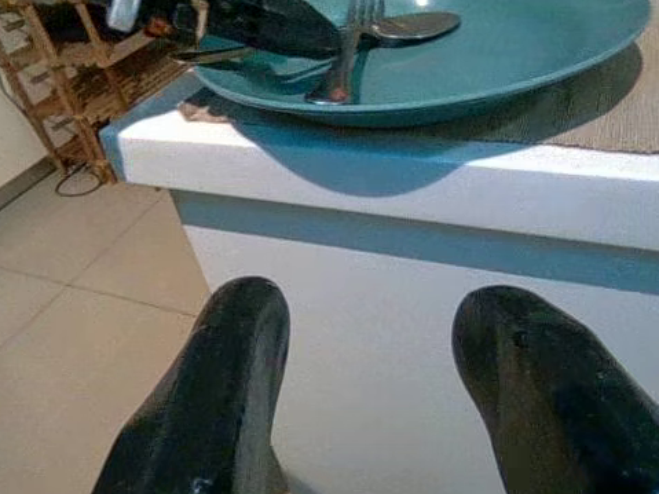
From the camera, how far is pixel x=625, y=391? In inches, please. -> 2.6 inches
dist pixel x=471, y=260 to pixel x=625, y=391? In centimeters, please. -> 20.7 centimeters
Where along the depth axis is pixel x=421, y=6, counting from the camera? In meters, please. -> 0.364 meters
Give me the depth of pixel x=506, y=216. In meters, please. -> 0.235 meters
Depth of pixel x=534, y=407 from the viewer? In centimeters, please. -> 7.3 centimeters
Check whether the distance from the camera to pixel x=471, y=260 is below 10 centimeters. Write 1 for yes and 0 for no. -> 0
